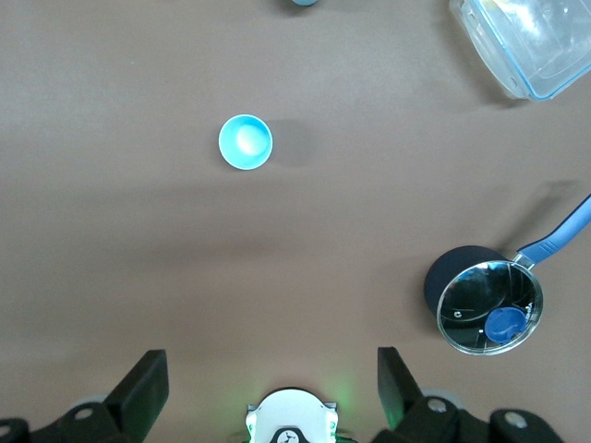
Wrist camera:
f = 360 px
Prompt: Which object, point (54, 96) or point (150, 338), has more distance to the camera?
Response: point (150, 338)

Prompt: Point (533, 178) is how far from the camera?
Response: 59.8 centimetres

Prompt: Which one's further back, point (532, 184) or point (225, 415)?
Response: point (225, 415)

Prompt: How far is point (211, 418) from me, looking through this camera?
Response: 74.9 centimetres

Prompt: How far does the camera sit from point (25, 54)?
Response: 56.0 centimetres

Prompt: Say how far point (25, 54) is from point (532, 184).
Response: 85.3 centimetres

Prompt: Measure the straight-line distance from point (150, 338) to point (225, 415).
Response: 23.2 centimetres

